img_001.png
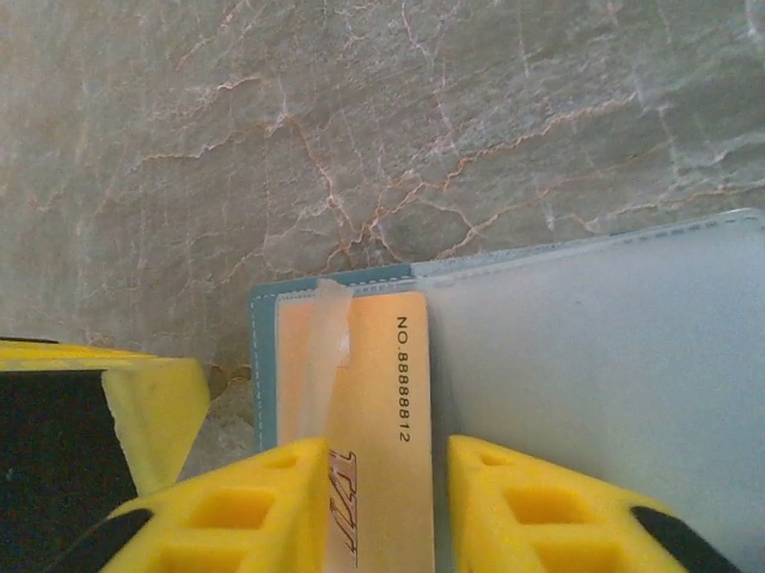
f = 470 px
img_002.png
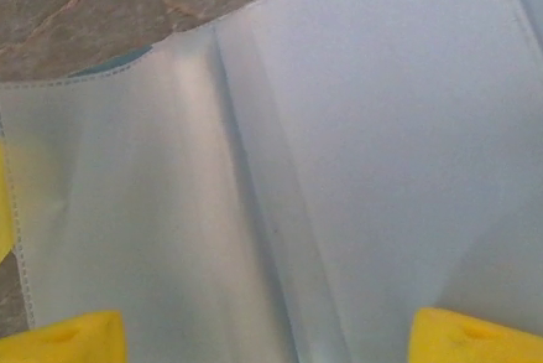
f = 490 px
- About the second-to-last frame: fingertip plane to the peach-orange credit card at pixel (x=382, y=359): 1.4 centimetres
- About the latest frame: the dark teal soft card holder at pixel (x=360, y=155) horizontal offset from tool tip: 1.9 centimetres to the right
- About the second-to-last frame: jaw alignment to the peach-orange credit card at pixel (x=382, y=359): 0.1 centimetres to the left, 1.4 centimetres up
